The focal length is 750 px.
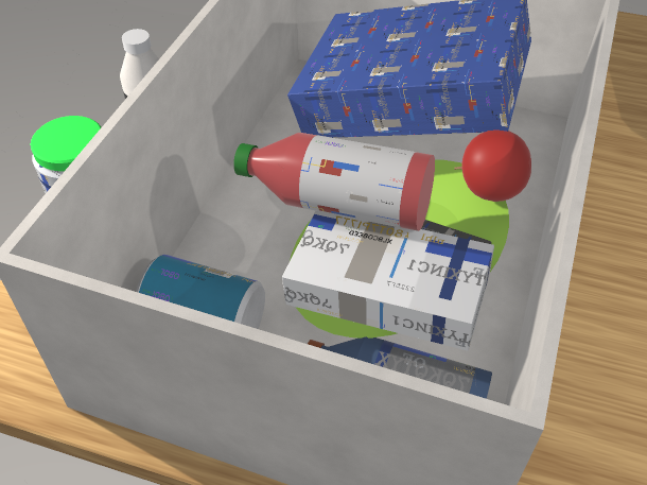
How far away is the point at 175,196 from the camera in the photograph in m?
0.795

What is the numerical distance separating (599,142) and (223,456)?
621mm

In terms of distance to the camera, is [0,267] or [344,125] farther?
[344,125]

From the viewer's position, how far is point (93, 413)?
2.287 ft

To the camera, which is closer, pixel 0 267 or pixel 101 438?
pixel 0 267

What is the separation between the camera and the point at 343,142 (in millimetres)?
654

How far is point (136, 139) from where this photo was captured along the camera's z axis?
683 mm

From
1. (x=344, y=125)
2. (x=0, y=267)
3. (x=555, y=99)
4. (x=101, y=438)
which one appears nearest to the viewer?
(x=0, y=267)

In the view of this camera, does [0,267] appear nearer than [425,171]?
Yes

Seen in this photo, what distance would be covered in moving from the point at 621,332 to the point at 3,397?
2.024 feet

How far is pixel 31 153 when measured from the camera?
217.6cm

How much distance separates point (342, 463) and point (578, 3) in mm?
603

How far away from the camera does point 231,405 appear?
58.3 cm

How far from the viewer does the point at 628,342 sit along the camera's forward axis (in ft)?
2.491

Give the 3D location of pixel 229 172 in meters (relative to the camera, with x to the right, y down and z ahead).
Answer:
(-0.115, -0.086, 0.916)

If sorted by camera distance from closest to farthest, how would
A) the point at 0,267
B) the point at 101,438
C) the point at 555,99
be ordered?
the point at 0,267 → the point at 101,438 → the point at 555,99

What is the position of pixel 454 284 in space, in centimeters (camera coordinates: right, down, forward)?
(10.9, 3.5, 62.0)

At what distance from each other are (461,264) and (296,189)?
15.7 cm

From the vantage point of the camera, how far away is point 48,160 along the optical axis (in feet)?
2.474

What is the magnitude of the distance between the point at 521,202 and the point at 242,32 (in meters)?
0.381

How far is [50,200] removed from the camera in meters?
0.582

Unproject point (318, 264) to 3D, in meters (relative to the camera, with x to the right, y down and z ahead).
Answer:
(-0.004, 0.019, 0.644)

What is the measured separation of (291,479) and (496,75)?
0.401 m
